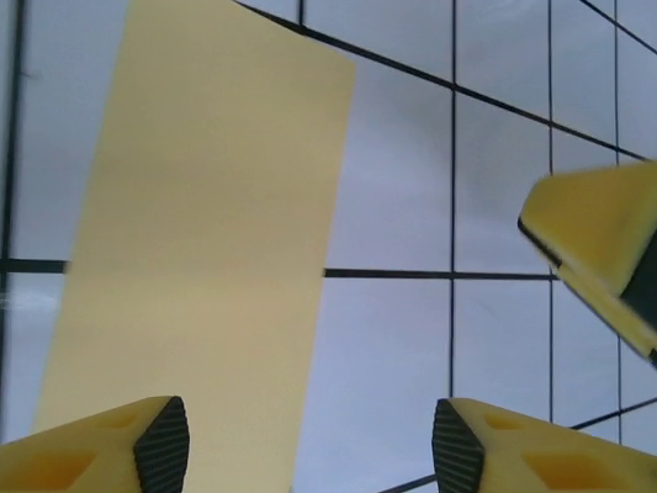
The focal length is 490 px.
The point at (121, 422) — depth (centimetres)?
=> about 7.7 cm
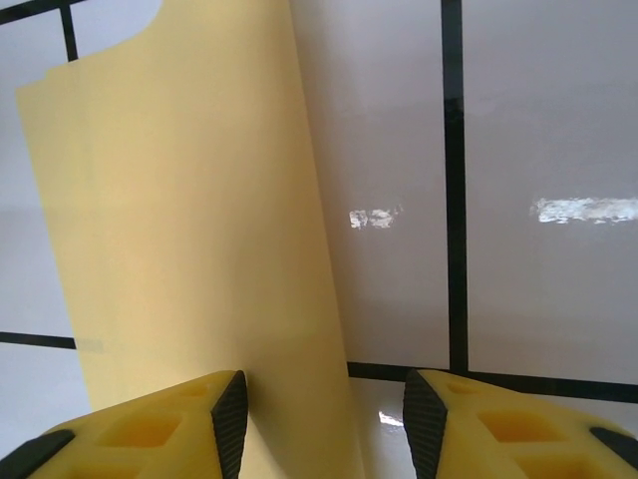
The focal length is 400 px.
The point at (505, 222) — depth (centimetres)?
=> about 8.0 cm
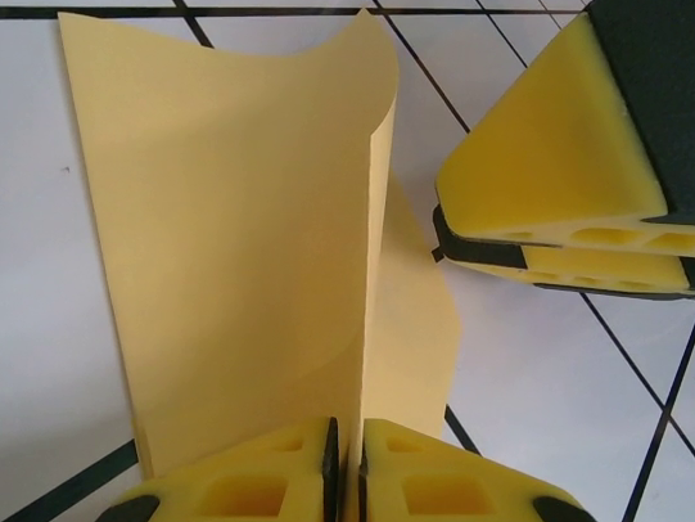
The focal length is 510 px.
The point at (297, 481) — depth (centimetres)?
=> about 6.8 cm
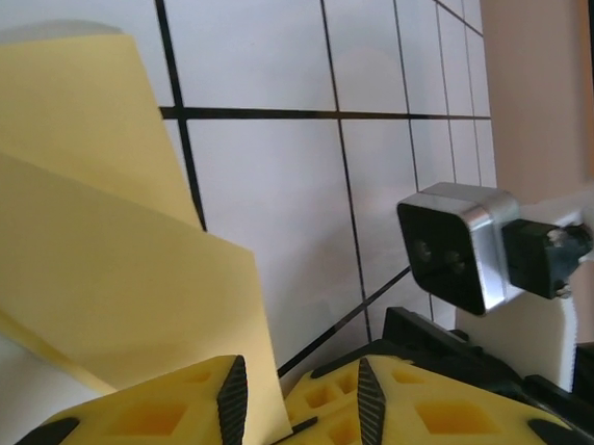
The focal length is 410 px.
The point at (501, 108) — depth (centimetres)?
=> about 57.2 cm
